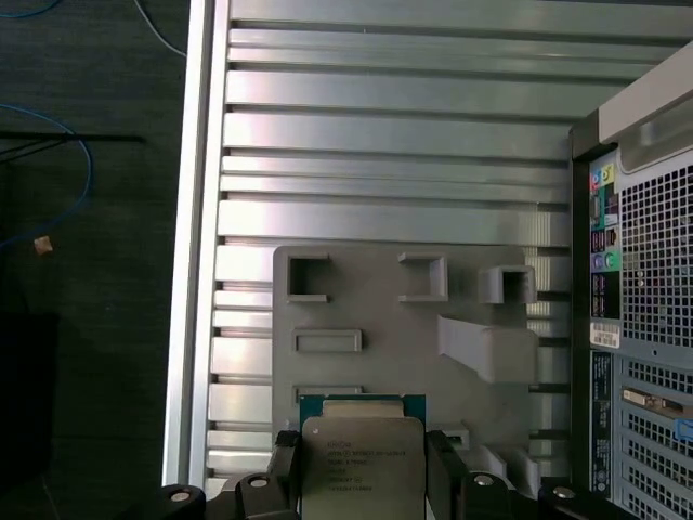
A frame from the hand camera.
Determine whether the cpu at column 360, row 469 or the grey fixture plate at column 368, row 303 is closer to the camera.

cpu

In this picture, how far from the camera is the spot at column 417, row 120 (cm)?

38.3

What's the spatial distance between the cpu at column 360, row 469 and the grey fixture plate at column 368, row 303 (cm)?

22.8

